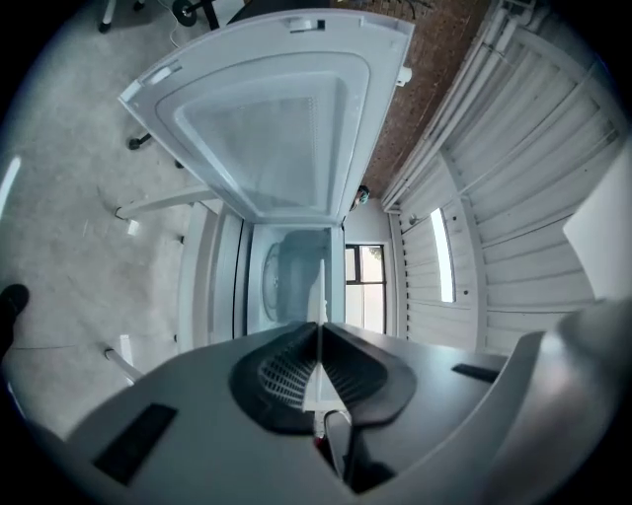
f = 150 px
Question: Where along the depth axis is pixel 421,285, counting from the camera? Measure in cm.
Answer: 231.9

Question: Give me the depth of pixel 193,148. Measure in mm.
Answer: 117

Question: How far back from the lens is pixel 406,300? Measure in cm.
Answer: 272.2

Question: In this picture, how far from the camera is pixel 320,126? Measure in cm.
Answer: 11.3

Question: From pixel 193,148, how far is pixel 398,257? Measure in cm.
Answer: 337.1

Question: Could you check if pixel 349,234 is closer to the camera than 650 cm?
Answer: Yes.

